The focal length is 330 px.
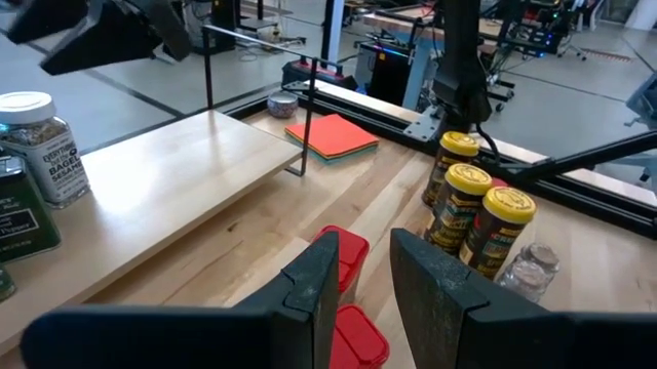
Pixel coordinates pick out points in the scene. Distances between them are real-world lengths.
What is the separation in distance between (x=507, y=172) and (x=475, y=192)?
250 millimetres

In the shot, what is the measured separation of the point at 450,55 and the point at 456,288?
0.527 m

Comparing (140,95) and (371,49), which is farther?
(140,95)

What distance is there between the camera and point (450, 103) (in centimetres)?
54.8

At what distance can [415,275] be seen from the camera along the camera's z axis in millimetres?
81

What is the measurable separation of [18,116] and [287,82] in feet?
7.007

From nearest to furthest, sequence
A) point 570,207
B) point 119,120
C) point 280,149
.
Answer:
point 280,149 < point 570,207 < point 119,120

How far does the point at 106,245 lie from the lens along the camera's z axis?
0.309 meters

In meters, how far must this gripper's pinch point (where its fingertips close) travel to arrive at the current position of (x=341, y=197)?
0.378

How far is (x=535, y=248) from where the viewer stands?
1.177 feet

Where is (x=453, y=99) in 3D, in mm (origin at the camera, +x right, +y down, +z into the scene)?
(198, -141, 535)

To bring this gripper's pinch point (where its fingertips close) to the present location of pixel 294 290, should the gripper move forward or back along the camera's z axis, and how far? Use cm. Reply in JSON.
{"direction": "back", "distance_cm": 4.4}

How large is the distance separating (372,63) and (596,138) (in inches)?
76.97

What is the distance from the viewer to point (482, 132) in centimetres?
60.2

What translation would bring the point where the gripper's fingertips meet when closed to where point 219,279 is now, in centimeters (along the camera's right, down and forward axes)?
(-12.7, 7.7, 23.6)

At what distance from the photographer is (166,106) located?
8.320 feet

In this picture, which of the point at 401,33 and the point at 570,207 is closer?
the point at 570,207

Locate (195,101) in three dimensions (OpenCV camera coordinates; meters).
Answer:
(-1.083, -0.683, 2.647)

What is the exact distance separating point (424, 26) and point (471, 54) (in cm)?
166.0

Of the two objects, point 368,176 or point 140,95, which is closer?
point 368,176

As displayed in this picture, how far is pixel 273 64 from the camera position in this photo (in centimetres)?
362.5

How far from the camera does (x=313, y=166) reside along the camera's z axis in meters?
0.546

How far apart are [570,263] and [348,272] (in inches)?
13.43

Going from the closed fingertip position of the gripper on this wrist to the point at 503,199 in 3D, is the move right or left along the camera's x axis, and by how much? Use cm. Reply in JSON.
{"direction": "right", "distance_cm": 16.7}

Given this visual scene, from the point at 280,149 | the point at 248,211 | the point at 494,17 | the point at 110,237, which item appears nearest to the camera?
the point at 110,237

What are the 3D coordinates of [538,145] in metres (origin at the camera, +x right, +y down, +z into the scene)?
(1.549, -0.316, 2.462)

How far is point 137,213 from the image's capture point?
34.8cm
